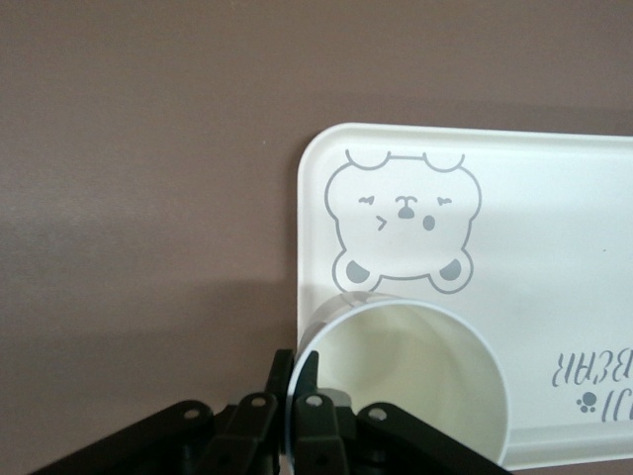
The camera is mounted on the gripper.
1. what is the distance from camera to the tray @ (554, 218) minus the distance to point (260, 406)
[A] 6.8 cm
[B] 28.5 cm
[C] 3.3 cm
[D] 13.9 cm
D
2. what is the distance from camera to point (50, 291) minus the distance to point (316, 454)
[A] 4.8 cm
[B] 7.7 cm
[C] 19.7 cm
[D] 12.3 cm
D
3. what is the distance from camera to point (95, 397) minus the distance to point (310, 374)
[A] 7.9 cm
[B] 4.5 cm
A
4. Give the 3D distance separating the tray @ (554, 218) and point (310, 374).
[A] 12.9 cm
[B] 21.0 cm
B
